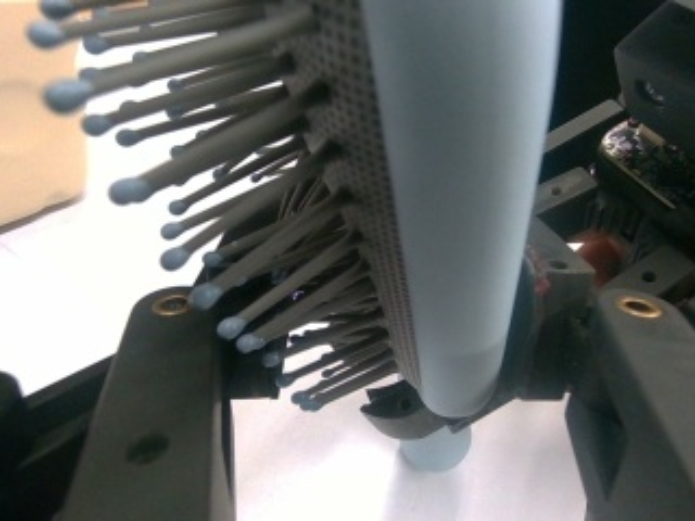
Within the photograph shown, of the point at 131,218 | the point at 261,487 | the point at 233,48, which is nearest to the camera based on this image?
the point at 233,48

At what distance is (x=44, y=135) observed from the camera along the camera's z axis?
8.28 inches

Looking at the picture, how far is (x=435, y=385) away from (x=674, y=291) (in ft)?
0.23

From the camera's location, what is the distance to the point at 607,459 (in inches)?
2.77

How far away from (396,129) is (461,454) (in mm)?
196

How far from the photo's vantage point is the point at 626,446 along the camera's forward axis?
6.2 centimetres

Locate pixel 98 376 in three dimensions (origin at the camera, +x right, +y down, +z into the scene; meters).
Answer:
(-0.039, 0.018, 0.073)

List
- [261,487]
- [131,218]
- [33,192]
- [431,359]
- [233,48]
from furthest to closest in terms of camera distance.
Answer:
1. [131,218]
2. [33,192]
3. [261,487]
4. [431,359]
5. [233,48]

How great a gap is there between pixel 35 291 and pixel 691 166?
249mm

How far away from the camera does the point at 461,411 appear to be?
90 millimetres

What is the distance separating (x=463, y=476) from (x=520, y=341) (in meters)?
0.15

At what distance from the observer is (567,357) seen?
0.09 metres

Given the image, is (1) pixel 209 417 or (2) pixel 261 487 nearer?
(1) pixel 209 417

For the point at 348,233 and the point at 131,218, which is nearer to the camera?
the point at 348,233

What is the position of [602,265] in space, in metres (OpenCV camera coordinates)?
(0.086, 0.002, 0.156)

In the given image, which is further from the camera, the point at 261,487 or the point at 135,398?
the point at 261,487

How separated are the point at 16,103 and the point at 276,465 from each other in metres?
0.18

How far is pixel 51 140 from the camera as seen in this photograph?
214mm

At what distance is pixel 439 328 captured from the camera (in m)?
0.07

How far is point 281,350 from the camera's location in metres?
0.09

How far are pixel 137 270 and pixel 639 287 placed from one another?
0.21m

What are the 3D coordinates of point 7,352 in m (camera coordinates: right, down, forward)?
(-0.135, 0.037, 0.187)

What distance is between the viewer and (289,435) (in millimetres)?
198
